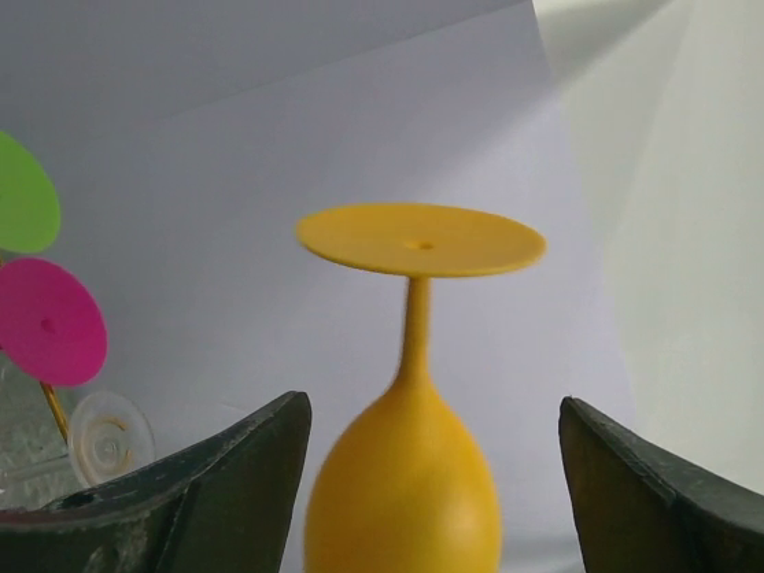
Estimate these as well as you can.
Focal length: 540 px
> What's the along-axis gap between the gripper tips and the stem @ <416, 336>? Tell me briefly.
3.0 centimetres forward.
> My fingers vs the stem @ <416, 336>: how far apart, left to right? Tell me briefly.
Estimate: 0.8 centimetres to the left.
